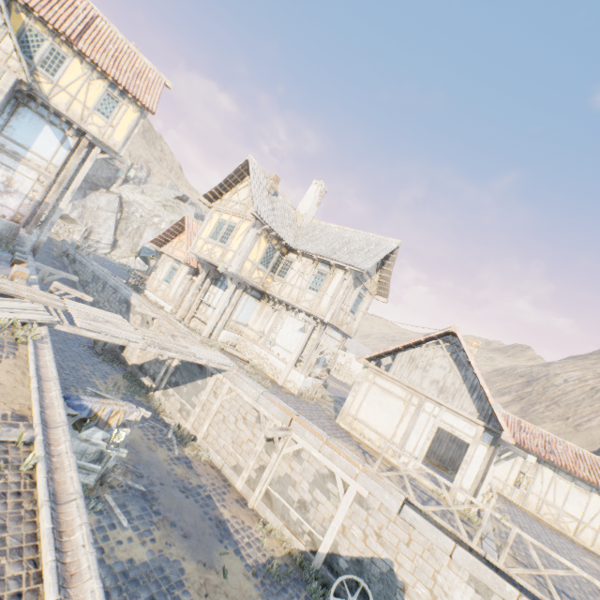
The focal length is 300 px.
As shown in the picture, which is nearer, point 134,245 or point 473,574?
point 473,574

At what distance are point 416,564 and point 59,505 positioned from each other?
29.3 ft

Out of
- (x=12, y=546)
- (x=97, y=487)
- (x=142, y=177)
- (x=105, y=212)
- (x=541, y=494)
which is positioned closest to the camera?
(x=12, y=546)

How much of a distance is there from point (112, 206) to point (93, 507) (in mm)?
51818

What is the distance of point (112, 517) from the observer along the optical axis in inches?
296

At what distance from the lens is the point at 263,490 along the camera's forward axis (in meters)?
10.6

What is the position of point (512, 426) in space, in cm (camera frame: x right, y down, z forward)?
(1333, 791, 1883)

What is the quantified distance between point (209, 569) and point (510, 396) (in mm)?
70340

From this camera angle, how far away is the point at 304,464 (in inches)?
408

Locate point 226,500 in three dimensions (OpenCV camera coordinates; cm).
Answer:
(-251, 684, 1025)

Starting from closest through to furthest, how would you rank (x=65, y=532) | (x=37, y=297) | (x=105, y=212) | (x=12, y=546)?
1. (x=12, y=546)
2. (x=65, y=532)
3. (x=37, y=297)
4. (x=105, y=212)

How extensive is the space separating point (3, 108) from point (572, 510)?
34.0m

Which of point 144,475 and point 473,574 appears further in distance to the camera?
point 144,475

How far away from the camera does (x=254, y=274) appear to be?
16.6 m

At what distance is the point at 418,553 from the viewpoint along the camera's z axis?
8148 mm

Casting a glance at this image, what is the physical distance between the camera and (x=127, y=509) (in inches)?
313

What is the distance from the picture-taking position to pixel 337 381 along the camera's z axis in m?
31.7

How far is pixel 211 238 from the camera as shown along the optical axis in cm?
1694

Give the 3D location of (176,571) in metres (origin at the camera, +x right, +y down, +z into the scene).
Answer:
(-2.88, 6.34, 7.01)

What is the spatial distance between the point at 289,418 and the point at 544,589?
817 centimetres

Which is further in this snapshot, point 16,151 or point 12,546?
point 16,151

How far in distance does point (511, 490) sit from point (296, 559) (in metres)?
14.7

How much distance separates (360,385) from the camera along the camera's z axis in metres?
13.8
